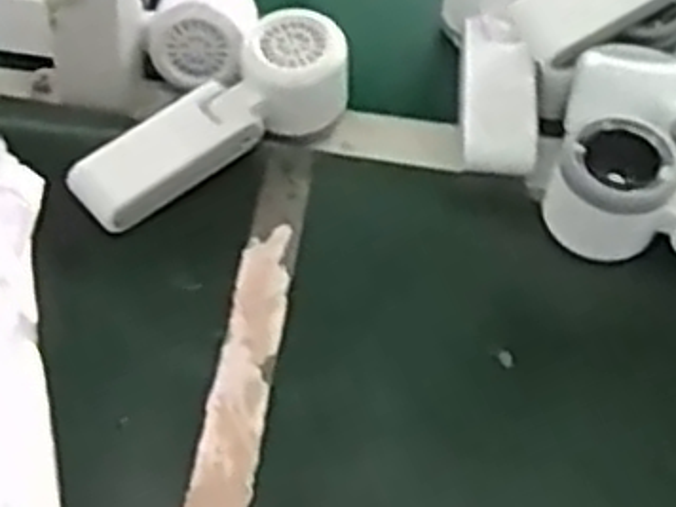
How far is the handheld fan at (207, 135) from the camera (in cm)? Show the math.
Edges: (101, 228), (345, 34)
Real span ≈ 16.6 cm
Span in pixels = √((345 - 101)² + (228 - 34)²) = 312 px
Focal length ≈ 1180 px
Depth = focal length × real span / span in pixels = 1180 × 16.6 / 312 = 62.8 cm
